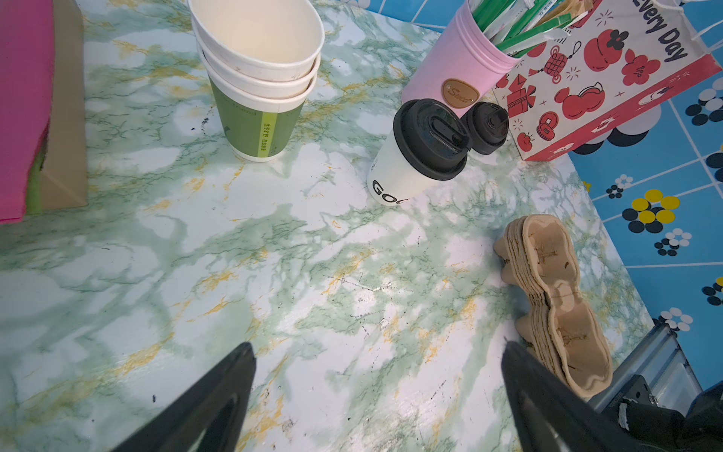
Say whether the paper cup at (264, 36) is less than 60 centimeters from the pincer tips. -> Yes
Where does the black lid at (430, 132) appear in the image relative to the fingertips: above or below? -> Above
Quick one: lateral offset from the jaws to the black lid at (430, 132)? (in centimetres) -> 5.7 to the right
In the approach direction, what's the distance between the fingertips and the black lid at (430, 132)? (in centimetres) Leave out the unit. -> 19.3
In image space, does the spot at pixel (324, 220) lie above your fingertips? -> Yes
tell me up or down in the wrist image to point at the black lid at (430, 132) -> up
